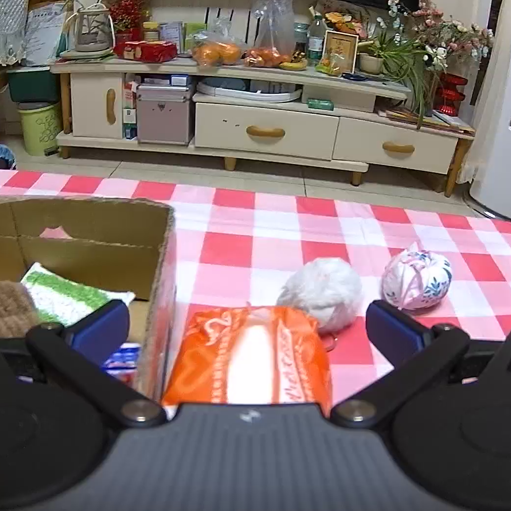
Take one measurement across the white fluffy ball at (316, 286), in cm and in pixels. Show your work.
Physical size ~ 6.1 cm
Edges: (294, 272), (358, 314)
Size in pixels = sqrt((358 - 294)**2 + (314 - 272)**2) = 77 px
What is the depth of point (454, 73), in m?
1.314
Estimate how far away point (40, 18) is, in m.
1.250
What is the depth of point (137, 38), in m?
1.291
